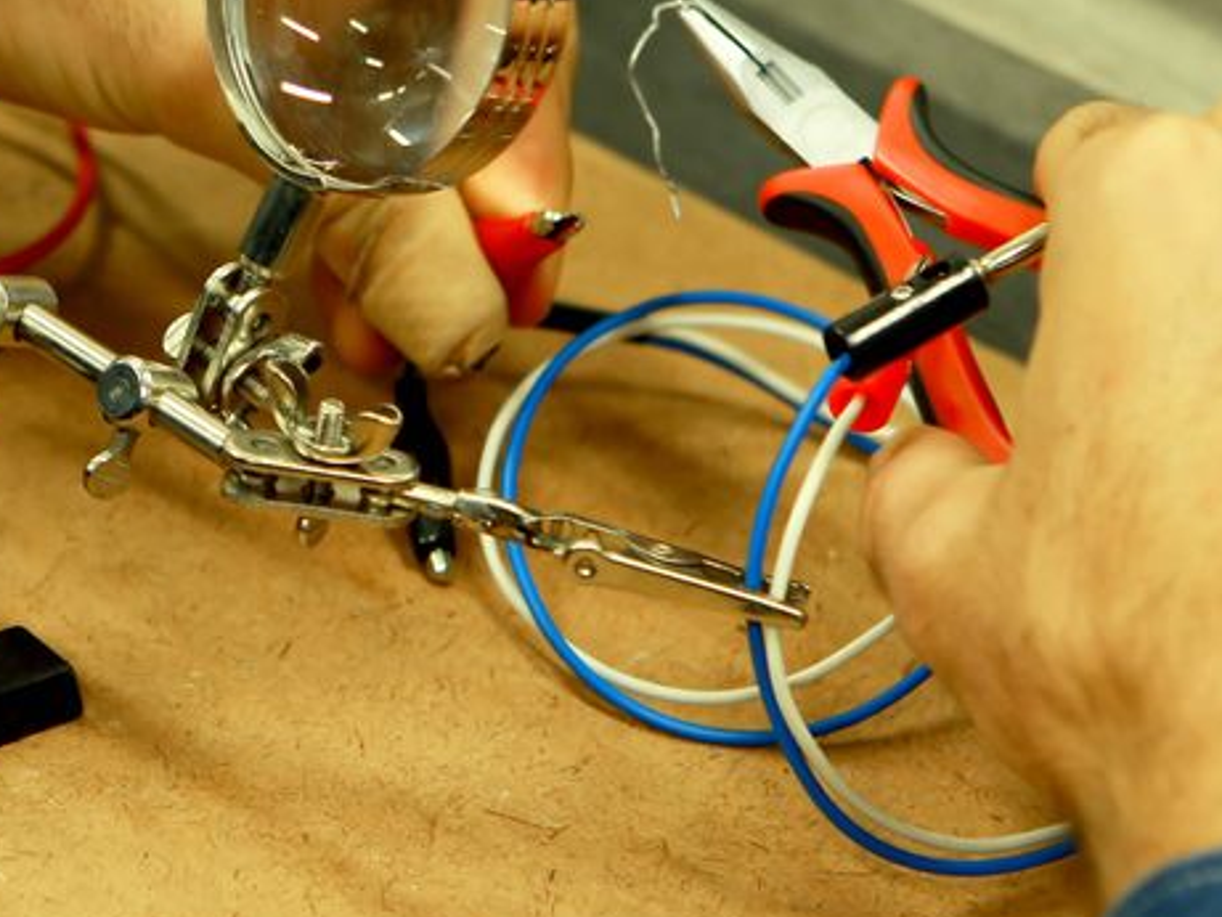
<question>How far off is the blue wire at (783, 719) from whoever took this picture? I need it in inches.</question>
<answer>28.5 in.</answer>
